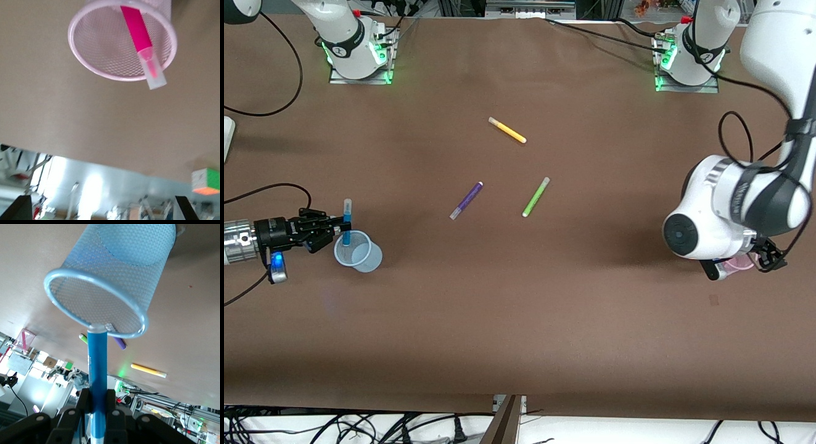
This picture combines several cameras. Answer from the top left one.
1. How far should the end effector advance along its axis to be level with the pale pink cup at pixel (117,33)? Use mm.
94 mm
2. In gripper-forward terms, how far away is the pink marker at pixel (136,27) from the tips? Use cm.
4.0 cm
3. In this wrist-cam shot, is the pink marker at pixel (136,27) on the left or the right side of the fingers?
right
